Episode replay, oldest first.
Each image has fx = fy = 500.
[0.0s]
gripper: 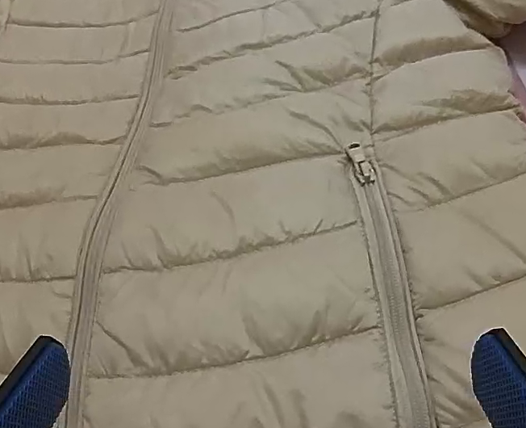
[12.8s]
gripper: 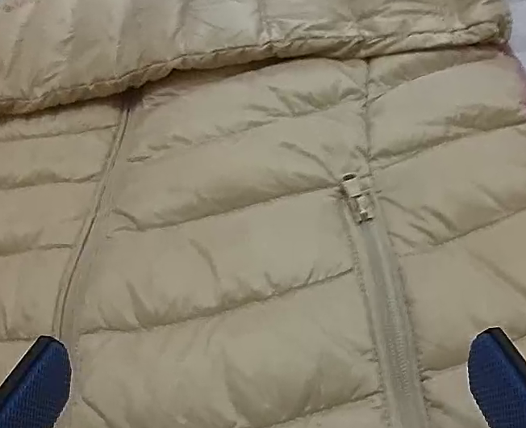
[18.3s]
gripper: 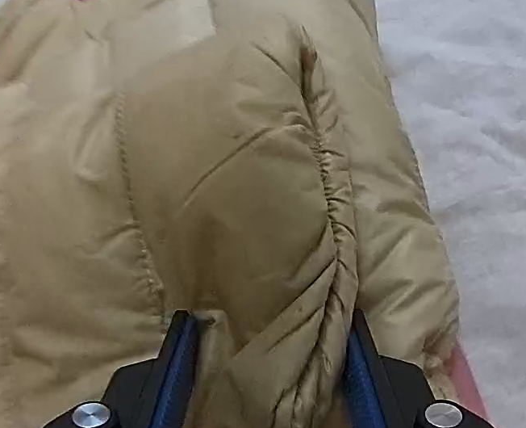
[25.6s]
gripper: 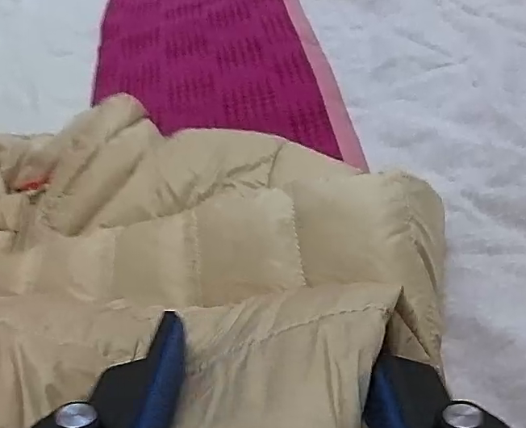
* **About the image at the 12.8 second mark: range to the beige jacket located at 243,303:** 18.3 centimetres
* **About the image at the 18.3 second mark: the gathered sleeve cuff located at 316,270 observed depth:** 10.4 centimetres
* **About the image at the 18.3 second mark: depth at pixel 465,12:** 21.1 centimetres
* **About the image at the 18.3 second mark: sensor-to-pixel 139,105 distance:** 12.3 centimetres
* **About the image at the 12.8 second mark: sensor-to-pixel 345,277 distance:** 18.1 centimetres
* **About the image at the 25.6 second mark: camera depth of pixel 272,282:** 20.3 centimetres
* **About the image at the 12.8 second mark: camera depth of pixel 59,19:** 31.1 centimetres
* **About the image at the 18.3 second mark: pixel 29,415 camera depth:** 11.6 centimetres
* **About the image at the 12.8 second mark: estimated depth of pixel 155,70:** 26.9 centimetres
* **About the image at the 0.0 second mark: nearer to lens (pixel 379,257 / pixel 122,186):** pixel 379,257
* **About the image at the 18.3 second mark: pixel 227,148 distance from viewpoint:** 10.8 centimetres
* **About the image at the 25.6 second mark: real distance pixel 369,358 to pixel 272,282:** 10.4 centimetres
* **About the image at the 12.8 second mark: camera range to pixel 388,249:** 18.5 centimetres
